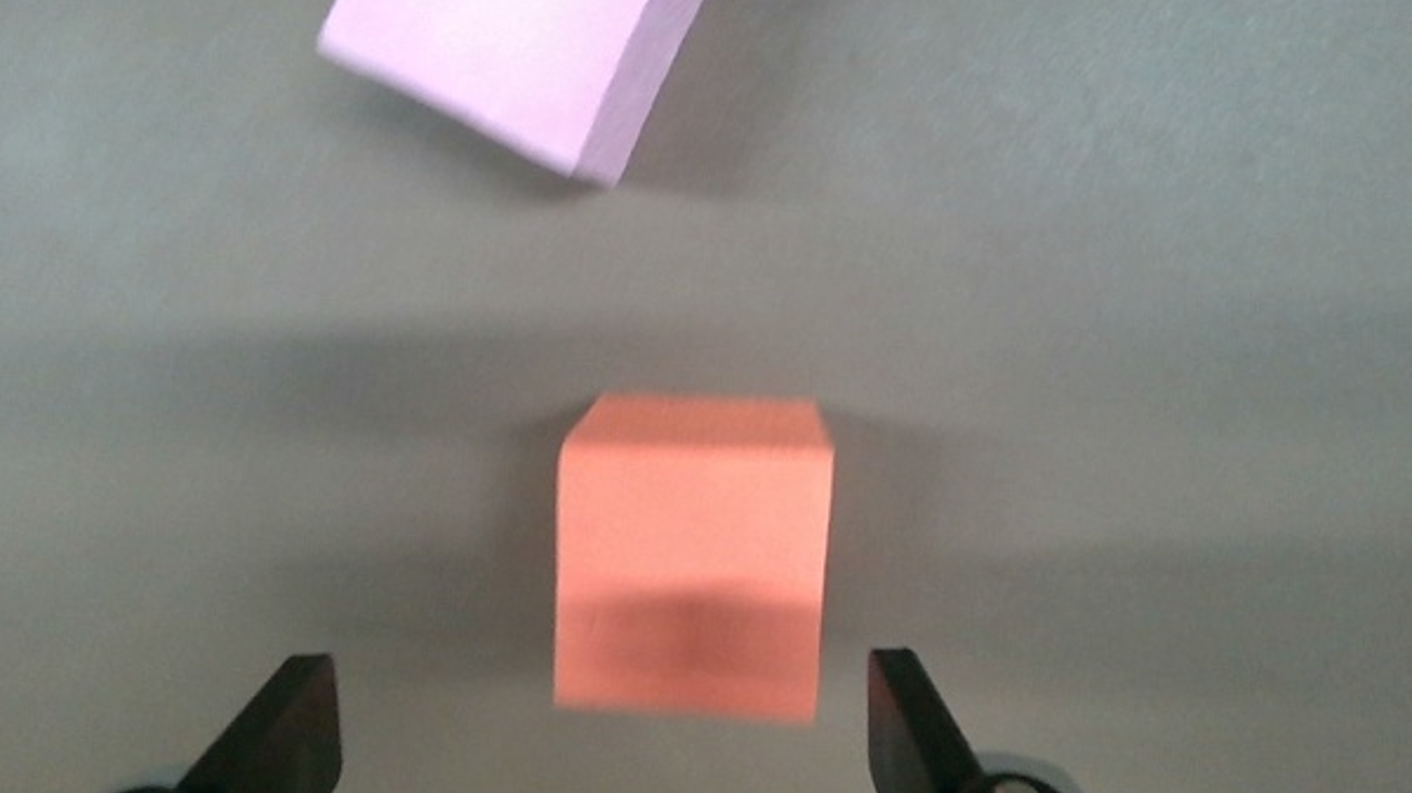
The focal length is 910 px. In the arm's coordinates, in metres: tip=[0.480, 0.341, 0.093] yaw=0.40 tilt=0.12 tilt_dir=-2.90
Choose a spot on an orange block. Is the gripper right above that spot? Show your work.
Orange block: at (695, 554)
Where the gripper would land: (634, 585)
Error right in the image ≈ 0.014 m
Error up in the image ≈ 0.007 m
Image right, in the arm's axes = (cos(yaw), sin(yaw)) = (cos(0.40), sin(0.40)) = (0.921, 0.389)
Image up, in the arm's axes = (-sin(yaw), cos(yaw)) = (-0.389, 0.921)
Move = error right × image right + error up × image up = 0.014 × (0.921, 0.389) + 0.007 × (-0.389, 0.921) = (0.010, 0.012) m
Goal = tip + move = (0.480, 0.341) + (0.010, 0.012) = (0.490, 0.353) m
Distance to move = √(0.010² + 0.012²) = 0.016 m
Lined up (within 0.02 m)? 0.016 < 0.02, so yes
